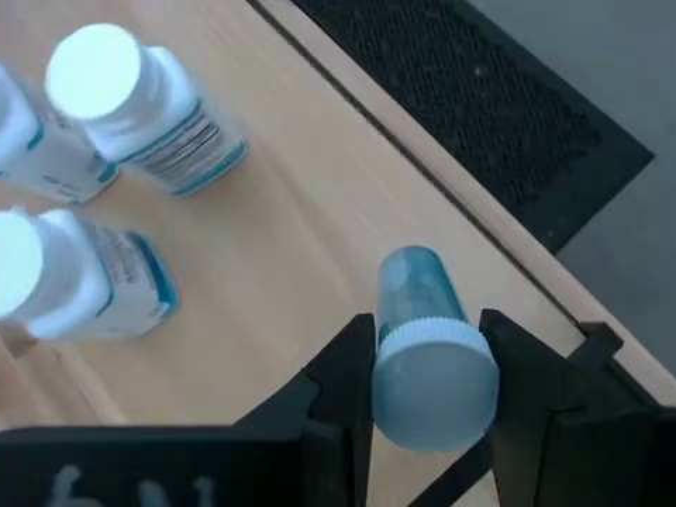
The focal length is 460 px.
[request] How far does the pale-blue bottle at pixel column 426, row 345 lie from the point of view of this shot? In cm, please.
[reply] The pale-blue bottle at pixel column 426, row 345 sits about 7.8 cm away.
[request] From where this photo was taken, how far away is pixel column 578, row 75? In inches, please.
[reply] About 41.1 in from the camera.
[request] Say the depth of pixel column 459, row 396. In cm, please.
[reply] 7.9 cm, roughly.
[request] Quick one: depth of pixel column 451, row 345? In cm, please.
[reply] 7.8 cm or so.
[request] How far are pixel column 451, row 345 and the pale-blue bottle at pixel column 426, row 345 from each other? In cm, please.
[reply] Just about 0.4 cm.
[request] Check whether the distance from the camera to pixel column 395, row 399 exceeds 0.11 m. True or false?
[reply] false
